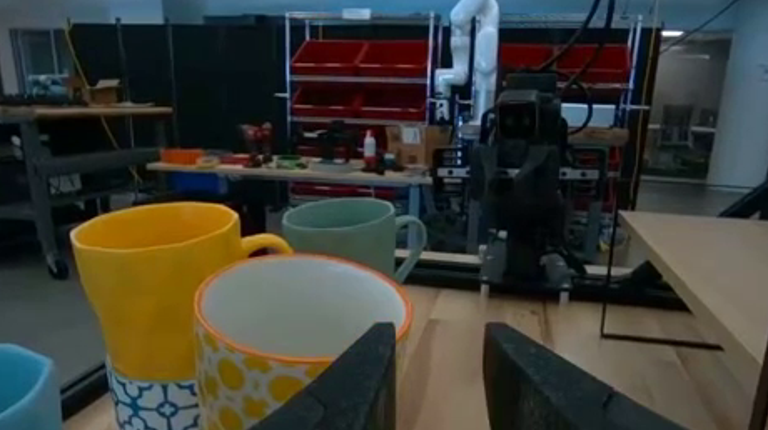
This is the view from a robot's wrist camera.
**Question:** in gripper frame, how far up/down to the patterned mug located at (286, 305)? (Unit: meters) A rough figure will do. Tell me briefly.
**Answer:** Shift 0.04m down.

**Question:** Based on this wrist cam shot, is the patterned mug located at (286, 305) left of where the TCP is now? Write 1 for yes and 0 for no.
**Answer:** 1

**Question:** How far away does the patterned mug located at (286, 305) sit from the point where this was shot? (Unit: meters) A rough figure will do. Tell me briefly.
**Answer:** Around 0.24m.

